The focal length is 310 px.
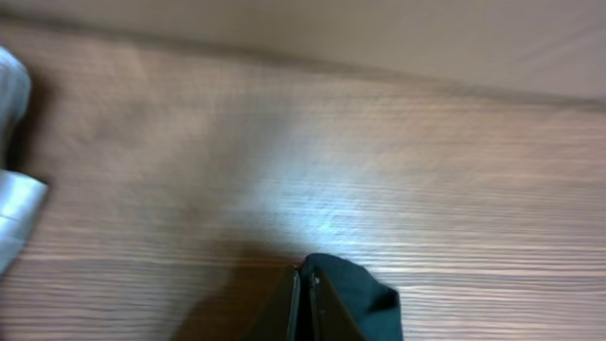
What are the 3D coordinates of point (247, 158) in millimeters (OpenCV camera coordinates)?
(-44, -10, 241)

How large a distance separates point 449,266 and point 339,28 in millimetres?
204

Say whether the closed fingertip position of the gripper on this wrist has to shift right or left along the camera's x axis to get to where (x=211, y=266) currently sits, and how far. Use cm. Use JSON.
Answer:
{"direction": "left", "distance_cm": 6.7}

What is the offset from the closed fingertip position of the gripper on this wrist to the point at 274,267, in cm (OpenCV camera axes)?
(-2.1, 3.9, 13.6)

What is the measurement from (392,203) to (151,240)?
187mm

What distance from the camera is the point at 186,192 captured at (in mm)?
230

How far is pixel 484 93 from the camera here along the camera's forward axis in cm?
28.0

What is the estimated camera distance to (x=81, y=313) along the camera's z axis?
0.678 ft

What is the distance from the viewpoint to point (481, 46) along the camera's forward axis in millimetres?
208

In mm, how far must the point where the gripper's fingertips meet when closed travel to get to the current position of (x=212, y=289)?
152

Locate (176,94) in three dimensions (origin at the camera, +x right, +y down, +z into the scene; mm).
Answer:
(-100, -60, 240)

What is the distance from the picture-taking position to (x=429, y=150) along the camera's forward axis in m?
0.27

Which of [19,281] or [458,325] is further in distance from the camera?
[458,325]

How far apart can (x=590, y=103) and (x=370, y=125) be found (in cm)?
22.2

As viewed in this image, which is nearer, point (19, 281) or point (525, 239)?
point (19, 281)

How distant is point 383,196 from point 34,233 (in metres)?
0.26

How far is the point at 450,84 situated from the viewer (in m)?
0.27

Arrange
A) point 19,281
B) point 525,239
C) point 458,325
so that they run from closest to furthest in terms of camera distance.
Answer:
1. point 19,281
2. point 458,325
3. point 525,239

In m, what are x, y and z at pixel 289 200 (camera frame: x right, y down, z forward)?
(-0.012, 0.023, 0.241)

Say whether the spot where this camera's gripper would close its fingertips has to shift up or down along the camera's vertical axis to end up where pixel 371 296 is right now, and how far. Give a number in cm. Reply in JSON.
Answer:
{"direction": "down", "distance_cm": 6.3}

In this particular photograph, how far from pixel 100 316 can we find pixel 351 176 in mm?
206

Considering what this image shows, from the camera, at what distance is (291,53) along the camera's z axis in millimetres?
241

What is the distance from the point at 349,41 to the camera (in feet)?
0.71

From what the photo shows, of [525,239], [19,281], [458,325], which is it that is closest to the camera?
[19,281]

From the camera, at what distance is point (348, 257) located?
0.24m

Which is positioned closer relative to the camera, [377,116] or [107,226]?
[107,226]

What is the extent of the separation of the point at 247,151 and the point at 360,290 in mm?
138
